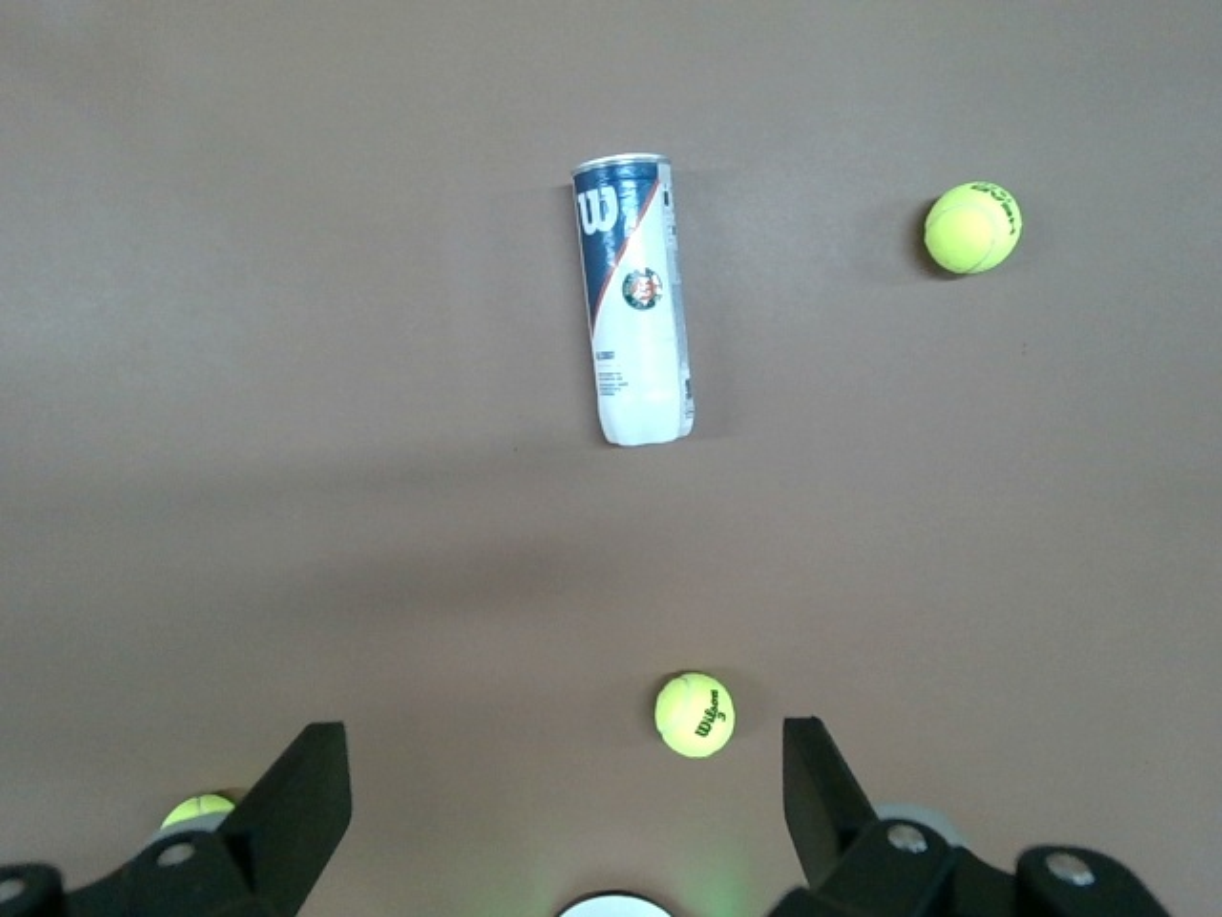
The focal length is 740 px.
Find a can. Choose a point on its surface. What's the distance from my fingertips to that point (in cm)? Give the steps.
Where the fingertips would meet: at (567, 730), depth ~ 16.4 cm
Can: at (621, 191), depth ~ 52.4 cm
Forward = object depth - fingertip depth = 52.4 - 16.4 = 36.0 cm
Right of the fingertips ~ 1.5 cm
Down from the fingertips ~ -25.1 cm
Total distance = sqrt(forward**2 + right**2 + down**2) = sqrt(36.0**2 + 1.5**2 + (-25.1)**2) = 43.9 cm
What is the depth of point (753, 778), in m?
0.686
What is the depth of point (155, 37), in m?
0.571
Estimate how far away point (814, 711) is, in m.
0.672
